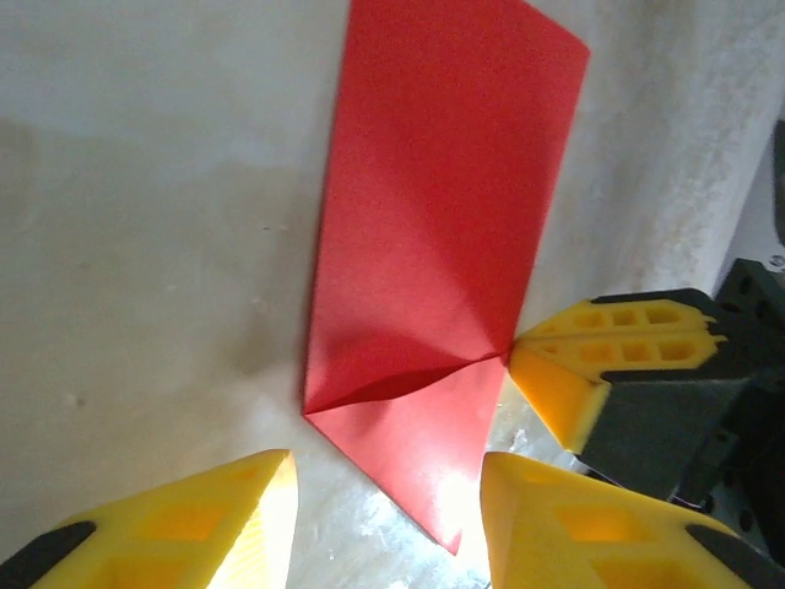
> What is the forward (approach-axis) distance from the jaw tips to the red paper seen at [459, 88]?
51 millimetres.
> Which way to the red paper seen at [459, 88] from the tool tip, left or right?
Right.
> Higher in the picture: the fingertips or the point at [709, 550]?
The fingertips.
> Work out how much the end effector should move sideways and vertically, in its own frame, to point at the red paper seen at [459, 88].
Right 16 millimetres, up 67 millimetres.
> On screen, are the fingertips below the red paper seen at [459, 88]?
Yes.
